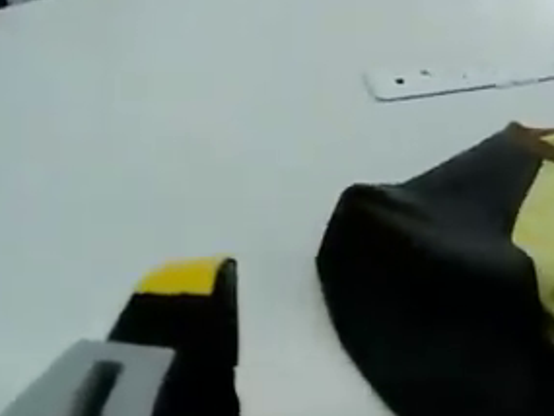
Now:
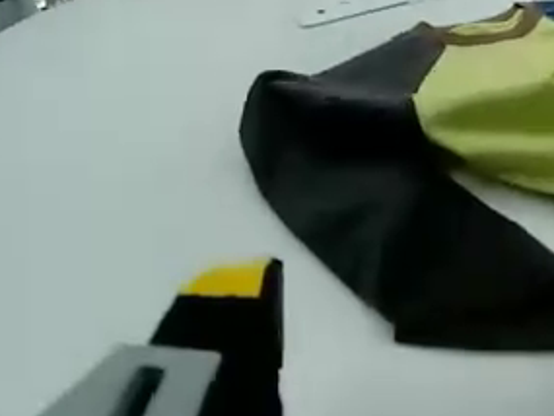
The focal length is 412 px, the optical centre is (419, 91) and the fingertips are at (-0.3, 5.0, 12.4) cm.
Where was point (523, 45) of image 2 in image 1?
out of view
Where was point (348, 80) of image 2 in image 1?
[442, 197]
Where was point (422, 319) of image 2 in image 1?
out of view
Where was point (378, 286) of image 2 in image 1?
out of view
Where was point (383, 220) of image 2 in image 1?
[482, 395]
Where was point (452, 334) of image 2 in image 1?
out of view
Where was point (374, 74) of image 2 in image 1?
[468, 190]
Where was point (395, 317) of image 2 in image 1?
out of view
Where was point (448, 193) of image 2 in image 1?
[553, 370]
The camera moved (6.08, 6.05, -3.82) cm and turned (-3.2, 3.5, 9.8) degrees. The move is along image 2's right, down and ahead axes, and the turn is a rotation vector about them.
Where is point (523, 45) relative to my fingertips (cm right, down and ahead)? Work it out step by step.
Same point in image 1: out of view, so can't triangulate
Depth: about 35.7 cm
Right of the camera: about 9.3 cm
Down from the camera: about -4.1 cm
Offset = (right, down, depth) - fingertips = (9.3, -4.1, 35.7) - (-0.3, 5.0, 12.4) = (9.6, -9.1, 23.3) cm
Would closing now pinch that exact spot? no
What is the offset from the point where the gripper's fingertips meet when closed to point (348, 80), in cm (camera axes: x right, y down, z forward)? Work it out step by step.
Same point in image 1: (442, 197)
Lens distortion: small
With the camera's turn undone = (442, 197) rotated by (3.2, -3.5, -9.8) degrees = (432, 169)
Parallax in y = 169 - 80 = 89 px
Pixels from centre = 169 - 91 = 78 px
Depth = (focal length * move down - pixels from centre * move ahead) / parallax = (412 * 6.05 - 78 * (-3.82)) / 89 = (2492.6 - (-297.96)) / 89 = 2790.56 / 89 = 31.4 cm
Right of the camera = (x - centre x) * depth / focal length = (348 - 419) * 31.4 / 412 = -5.4 cm
Down from the camera = (y - centre y) * depth / focal length = (80 - 91) * 31.4 / 412 = -0.8 cm
Offset = (right, down, depth) - fingertips = (-5.4, -0.8, 31.4) - (-0.3, 5.0, 12.4) = (-5.1, -5.8, 19.0) cm
Would closing now pinch that exact spot? no
